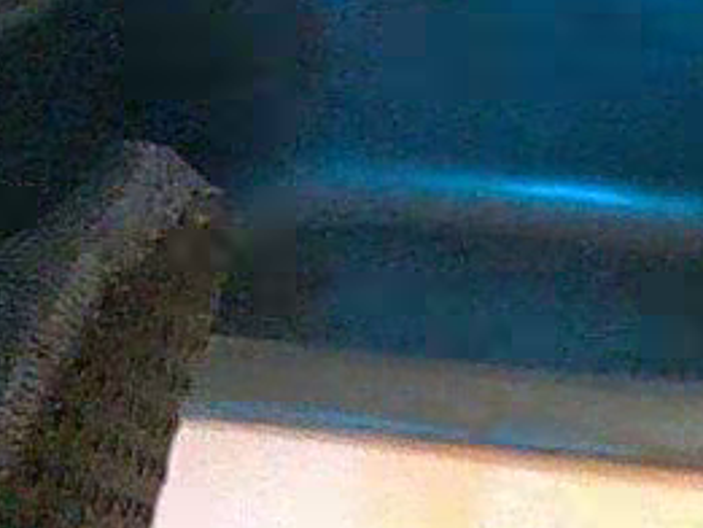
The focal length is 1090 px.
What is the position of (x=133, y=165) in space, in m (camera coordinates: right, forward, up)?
(-0.018, 0.093, 0.009)

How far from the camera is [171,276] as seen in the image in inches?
3.47

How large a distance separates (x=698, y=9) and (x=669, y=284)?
13.6 centimetres

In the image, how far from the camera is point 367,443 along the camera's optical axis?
0.216 meters

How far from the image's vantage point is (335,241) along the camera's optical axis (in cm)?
59.2

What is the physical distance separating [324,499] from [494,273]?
1.172 feet

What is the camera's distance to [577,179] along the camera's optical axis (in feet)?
1.868

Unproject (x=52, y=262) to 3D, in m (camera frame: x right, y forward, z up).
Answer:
(-0.021, 0.078, 0.000)

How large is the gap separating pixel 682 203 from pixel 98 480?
1.690 feet

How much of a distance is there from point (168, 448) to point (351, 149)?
516 millimetres

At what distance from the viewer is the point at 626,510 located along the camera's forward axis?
19.4 cm

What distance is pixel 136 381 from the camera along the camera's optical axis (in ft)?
0.269

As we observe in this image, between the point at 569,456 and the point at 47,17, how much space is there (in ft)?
1.150

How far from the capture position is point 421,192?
0.597 metres

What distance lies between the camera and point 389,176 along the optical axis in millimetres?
601

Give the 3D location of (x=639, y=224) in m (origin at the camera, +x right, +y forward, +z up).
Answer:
(0.150, 0.562, 0.021)

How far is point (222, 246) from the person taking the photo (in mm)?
101
